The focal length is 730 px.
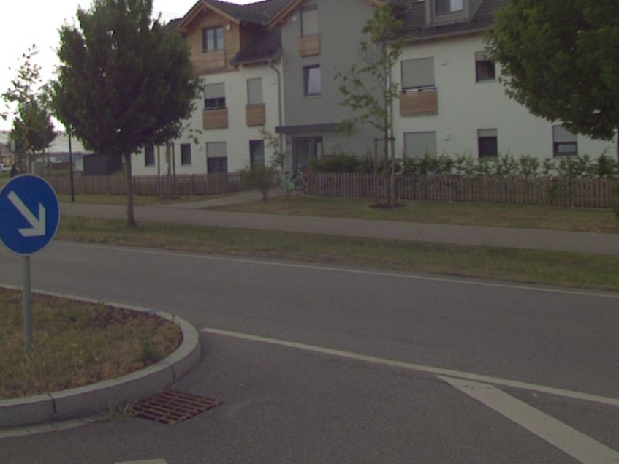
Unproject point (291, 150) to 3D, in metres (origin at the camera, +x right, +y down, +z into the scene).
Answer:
(-0.84, -3.62, 33.79)

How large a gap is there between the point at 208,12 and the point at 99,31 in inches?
692

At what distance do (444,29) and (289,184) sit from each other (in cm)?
838

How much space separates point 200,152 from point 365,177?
1222 cm

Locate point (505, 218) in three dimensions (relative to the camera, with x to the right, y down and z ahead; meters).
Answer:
(5.22, -0.42, 21.02)

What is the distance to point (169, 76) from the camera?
61.6 feet

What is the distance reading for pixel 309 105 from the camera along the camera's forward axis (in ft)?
108

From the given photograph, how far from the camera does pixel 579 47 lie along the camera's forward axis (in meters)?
13.1

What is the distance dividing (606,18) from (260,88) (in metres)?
24.2

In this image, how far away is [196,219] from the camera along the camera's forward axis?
21.9 metres

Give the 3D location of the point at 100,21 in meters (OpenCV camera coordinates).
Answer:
(-5.52, -5.42, 18.44)

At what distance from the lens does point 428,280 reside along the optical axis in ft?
31.2

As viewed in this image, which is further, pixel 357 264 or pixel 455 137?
pixel 455 137

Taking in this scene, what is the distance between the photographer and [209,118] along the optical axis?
36233 mm

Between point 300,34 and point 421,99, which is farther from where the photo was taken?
point 300,34

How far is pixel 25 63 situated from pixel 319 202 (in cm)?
1703

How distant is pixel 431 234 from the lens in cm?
1775

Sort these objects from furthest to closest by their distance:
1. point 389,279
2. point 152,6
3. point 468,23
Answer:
point 468,23, point 152,6, point 389,279

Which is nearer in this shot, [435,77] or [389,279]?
[389,279]

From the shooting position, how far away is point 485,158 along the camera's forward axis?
24.9m

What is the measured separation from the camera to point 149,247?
12948 mm

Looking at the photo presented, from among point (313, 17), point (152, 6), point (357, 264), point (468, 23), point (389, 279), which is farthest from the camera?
point (313, 17)

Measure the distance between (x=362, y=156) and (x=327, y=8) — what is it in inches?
311
